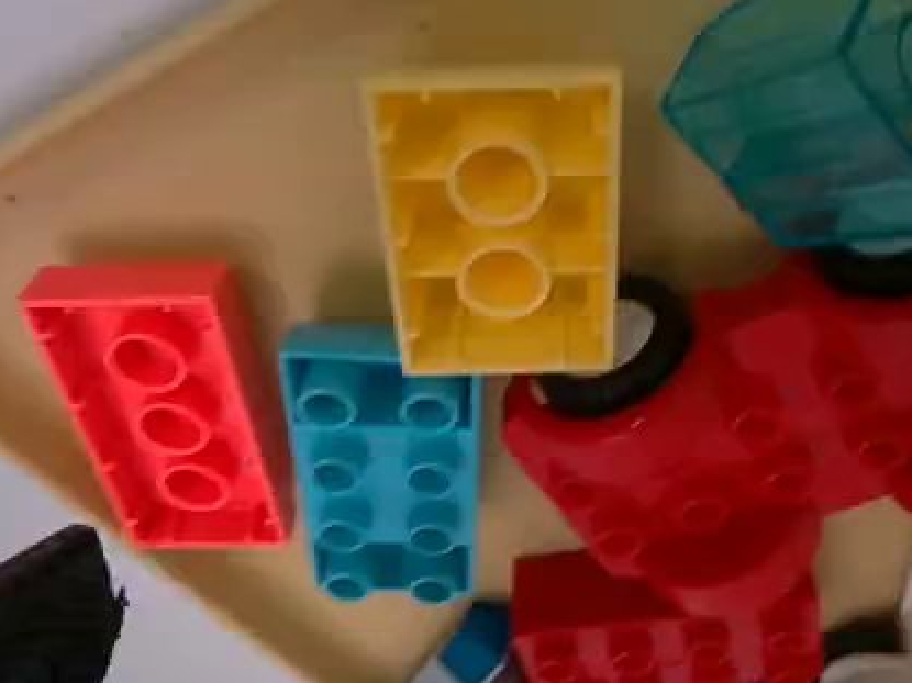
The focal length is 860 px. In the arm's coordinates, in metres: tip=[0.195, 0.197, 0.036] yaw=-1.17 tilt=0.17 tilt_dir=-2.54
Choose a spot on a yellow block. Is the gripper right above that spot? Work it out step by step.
Yellow block: pixel (585, 225)
Going straight down, the gripper lands at: (519, 321)
Gap right in the picture ~ 0.010 m
Gap up in the picture ~ 0.014 m
Picture right, in the arm's axes = (cos(yaw), sin(yaw)) = (cos(-1.17), sin(-1.17)) = (0.390, -0.921)
Picture up, in the arm's axes = (-sin(yaw), cos(yaw)) = (0.921, 0.390)
Move = gap right * picture right + gap up * picture up = 0.010 * (0.390, -0.921) + 0.014 * (0.921, 0.390) = (0.017, -0.004) m
New position = tip + move = (0.195, 0.197) + (0.017, -0.004) = (0.212, 0.193) m
Length of the move = sqrt(0.017**2 + (-0.004)**2) = 0.017 m
Lined up (within 0.02 m)? 0.017 < 0.02, so yes
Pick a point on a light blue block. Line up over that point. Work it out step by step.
Light blue block: pixel (387, 468)
Going straight down, the gripper lands at: (519, 321)
Gap right in the picture ~ -0.024 m
Gap up in the picture ~ -0.036 m
Picture right, in the arm's axes = (cos(yaw), sin(yaw)) = (cos(-1.17), sin(-1.17)) = (0.390, -0.921)
Picture up, in the arm's axes = (-sin(yaw), cos(yaw)) = (0.921, 0.390)
Move = gap right * picture right + gap up * picture up = -0.024 * (0.390, -0.921) + (-0.036) * (0.921, 0.390) = (-0.043, 0.008) m
New position = tip + move = (0.195, 0.197) + (-0.043, 0.008) = (0.152, 0.205) m
Length of the move = sqrt((-0.043)**2 + 0.008**2) = 0.044 m
Already lined up (within 0.02 m)? 0.044 >= 0.02, so no
